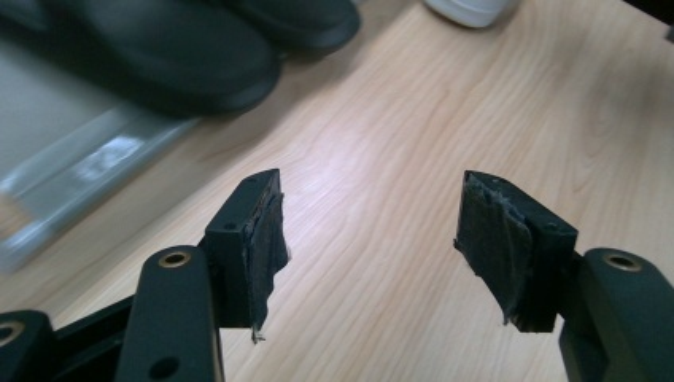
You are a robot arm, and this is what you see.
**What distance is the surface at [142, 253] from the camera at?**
~18.8 cm

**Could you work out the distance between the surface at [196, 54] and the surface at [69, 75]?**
~9.3 cm

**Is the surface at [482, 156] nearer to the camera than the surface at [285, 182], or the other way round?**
The surface at [285, 182]

